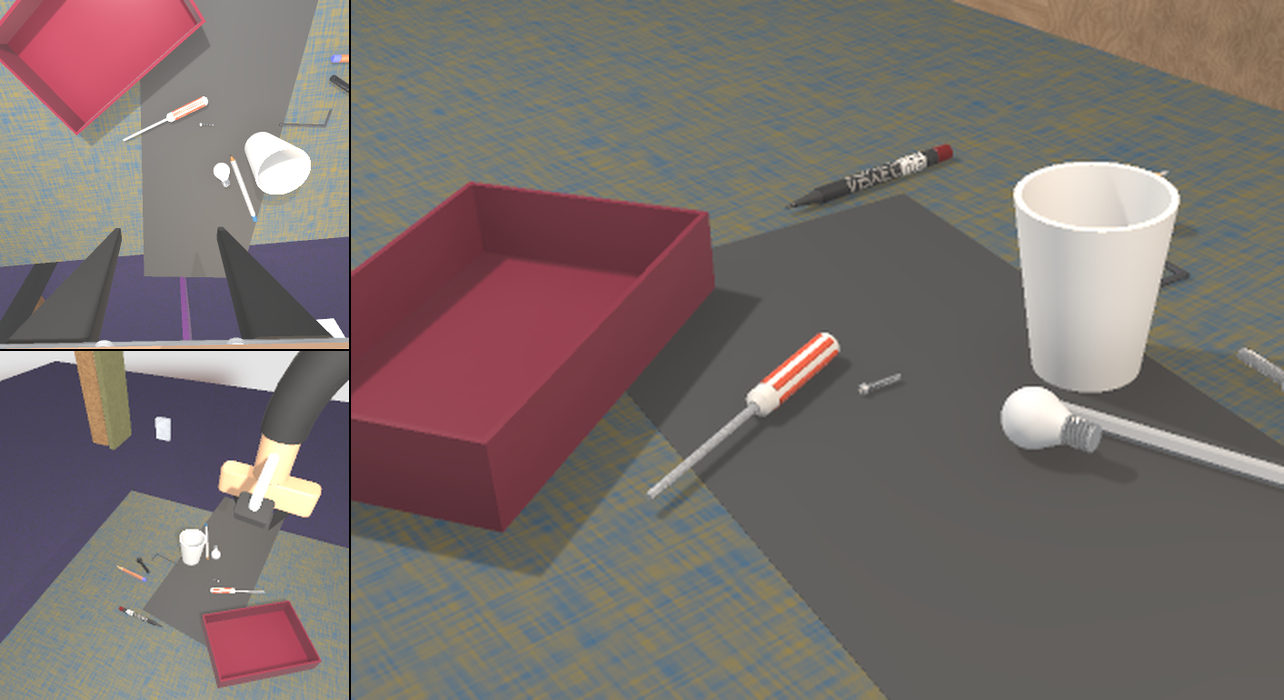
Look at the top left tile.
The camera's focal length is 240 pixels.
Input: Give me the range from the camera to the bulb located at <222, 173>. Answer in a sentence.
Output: Judging by eye, the bulb located at <222, 173> is 13.6 inches from the camera.
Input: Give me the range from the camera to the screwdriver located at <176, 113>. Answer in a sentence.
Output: Judging by eye, the screwdriver located at <176, 113> is 12.3 inches from the camera.
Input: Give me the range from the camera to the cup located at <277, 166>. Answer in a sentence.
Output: Judging by eye, the cup located at <277, 166> is 13.1 inches from the camera.
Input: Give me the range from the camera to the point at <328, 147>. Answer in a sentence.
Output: Judging by eye, the point at <328, 147> is 14.1 inches from the camera.
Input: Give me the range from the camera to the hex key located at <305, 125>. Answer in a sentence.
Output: Judging by eye, the hex key located at <305, 125> is 13.2 inches from the camera.
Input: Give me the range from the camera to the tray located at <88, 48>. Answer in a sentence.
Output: Judging by eye, the tray located at <88, 48> is 11.1 inches from the camera.
